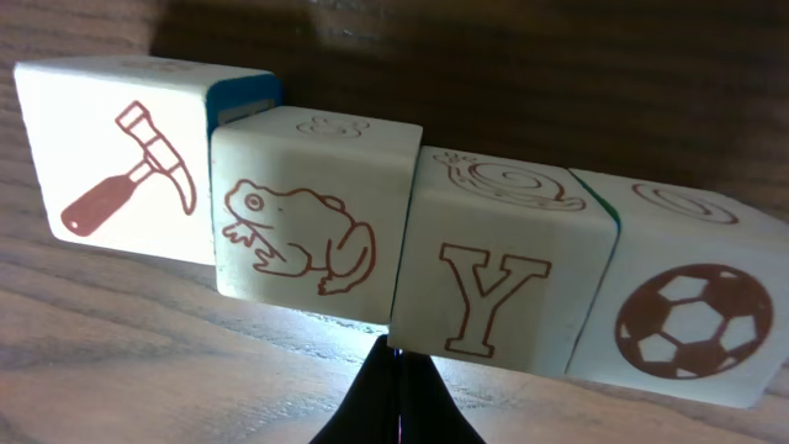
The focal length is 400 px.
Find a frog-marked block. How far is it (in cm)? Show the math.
Position in the image: (313, 167)
Edge pixels: (213, 192), (403, 225)
Apparent size = √((403 - 213)² + (225 - 192)²) = 193 px
Real size ≈ 2.9 cm
Depth = focal length · real size / apparent size = 400 · 2.9 / 193 = 6.0 cm
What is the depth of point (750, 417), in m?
0.100
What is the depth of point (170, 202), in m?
0.063
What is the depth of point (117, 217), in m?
0.065
